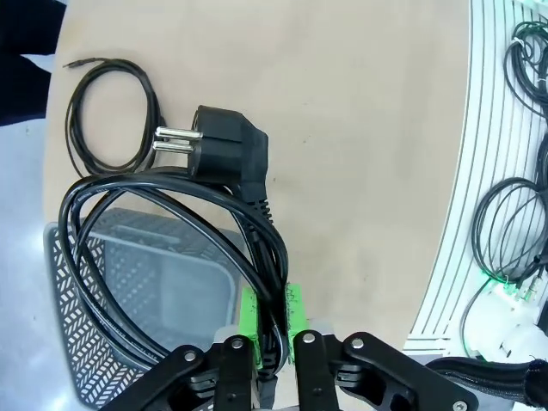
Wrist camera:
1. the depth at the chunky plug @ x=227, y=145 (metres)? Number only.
0.122
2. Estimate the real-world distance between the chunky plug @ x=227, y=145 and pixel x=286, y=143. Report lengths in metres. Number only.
0.253
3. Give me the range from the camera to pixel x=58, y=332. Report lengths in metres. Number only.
0.301
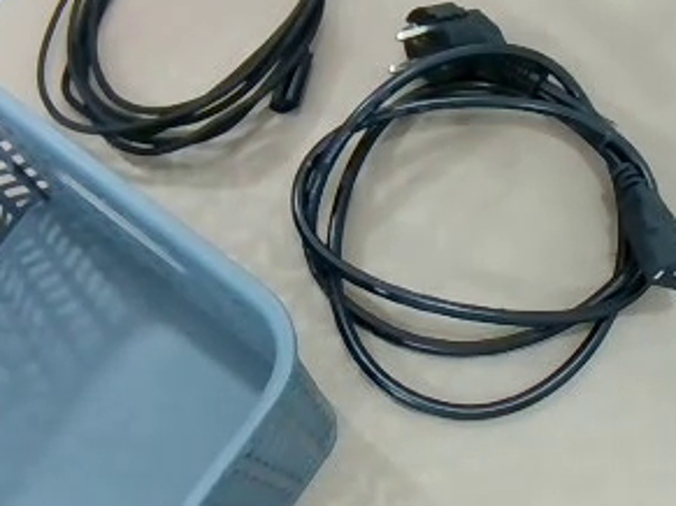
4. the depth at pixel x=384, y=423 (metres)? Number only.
0.346
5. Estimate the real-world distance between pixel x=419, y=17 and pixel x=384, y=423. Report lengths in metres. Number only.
0.188
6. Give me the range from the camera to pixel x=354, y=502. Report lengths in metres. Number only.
0.337
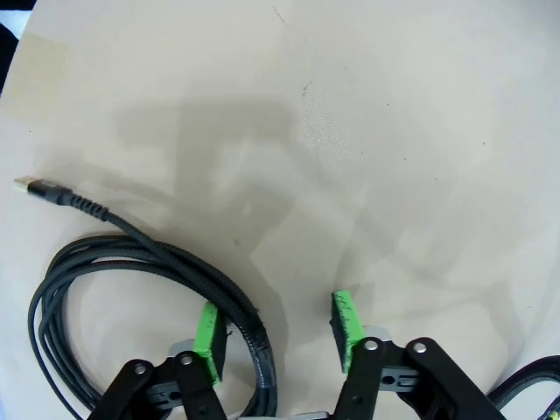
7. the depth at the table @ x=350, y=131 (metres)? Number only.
0.134
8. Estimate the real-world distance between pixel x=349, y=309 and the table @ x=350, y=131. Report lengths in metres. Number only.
0.078
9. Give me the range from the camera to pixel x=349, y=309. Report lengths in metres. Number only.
0.131
